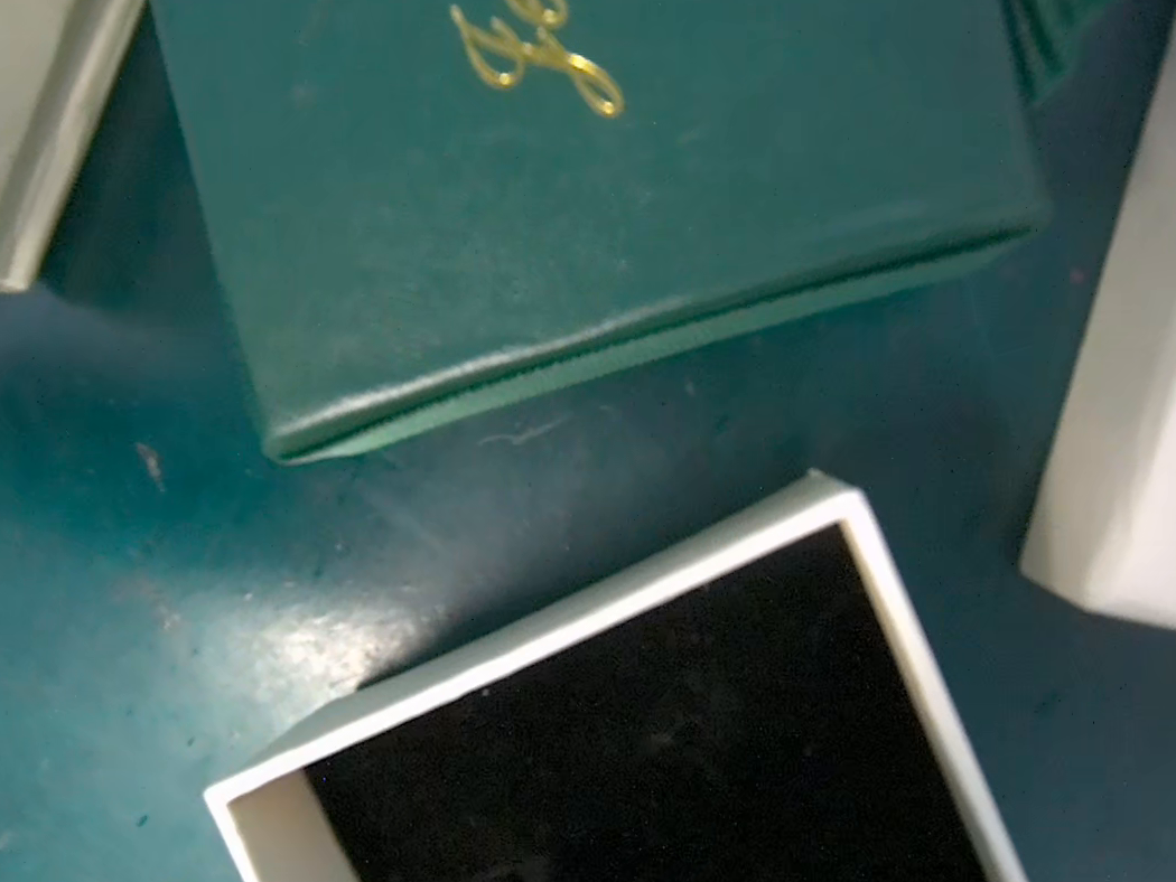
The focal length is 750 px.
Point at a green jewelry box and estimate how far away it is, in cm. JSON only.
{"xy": [571, 135], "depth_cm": 7.8}
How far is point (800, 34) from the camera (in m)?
0.072
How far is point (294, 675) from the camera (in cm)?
12.9
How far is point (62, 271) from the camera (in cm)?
13.1
